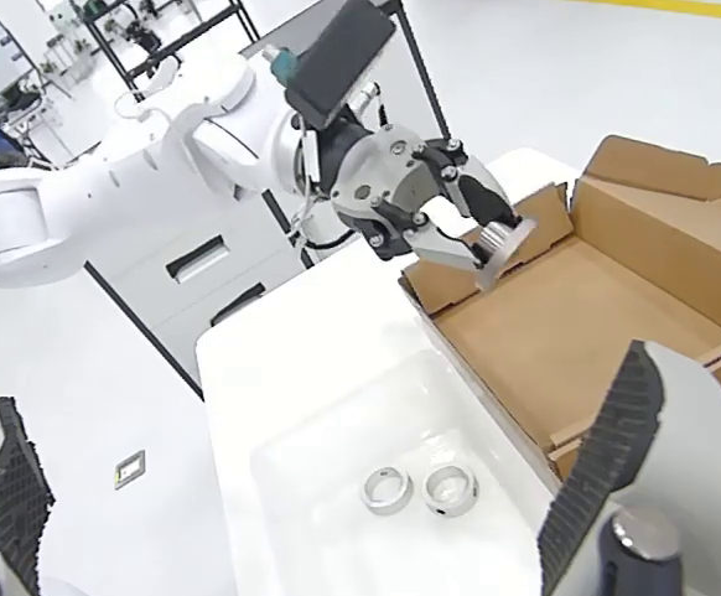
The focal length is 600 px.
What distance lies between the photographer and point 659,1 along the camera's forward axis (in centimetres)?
280.4

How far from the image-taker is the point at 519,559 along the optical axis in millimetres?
448

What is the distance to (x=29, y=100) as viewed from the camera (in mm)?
5060

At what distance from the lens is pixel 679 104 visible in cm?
213.8

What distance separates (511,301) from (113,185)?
425 millimetres

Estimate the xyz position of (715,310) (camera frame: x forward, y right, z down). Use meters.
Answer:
(0.543, 0.312, 0.012)

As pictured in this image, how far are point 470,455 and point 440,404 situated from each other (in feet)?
0.246

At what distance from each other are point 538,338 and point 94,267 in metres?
0.819

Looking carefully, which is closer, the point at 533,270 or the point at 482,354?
the point at 482,354

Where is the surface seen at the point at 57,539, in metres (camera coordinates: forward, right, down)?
(1.650, -0.920, 0.716)

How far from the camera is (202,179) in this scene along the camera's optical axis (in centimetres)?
53.0

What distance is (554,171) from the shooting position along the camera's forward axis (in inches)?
33.64

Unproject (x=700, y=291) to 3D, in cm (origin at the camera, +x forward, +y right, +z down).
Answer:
(55.7, 30.6, -0.5)

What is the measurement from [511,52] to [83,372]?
249.1 cm

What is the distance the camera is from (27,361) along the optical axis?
2715 mm

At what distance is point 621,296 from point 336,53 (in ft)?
1.348

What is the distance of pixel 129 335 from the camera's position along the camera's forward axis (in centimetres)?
246.4

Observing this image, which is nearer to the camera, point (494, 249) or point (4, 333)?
point (494, 249)

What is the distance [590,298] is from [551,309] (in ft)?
0.133

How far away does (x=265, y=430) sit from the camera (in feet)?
2.237

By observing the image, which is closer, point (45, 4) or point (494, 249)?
point (494, 249)

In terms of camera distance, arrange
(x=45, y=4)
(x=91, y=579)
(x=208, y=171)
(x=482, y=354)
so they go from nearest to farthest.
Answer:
(x=208, y=171), (x=482, y=354), (x=91, y=579), (x=45, y=4)

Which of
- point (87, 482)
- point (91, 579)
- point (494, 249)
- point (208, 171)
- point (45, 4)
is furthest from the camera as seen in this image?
point (45, 4)
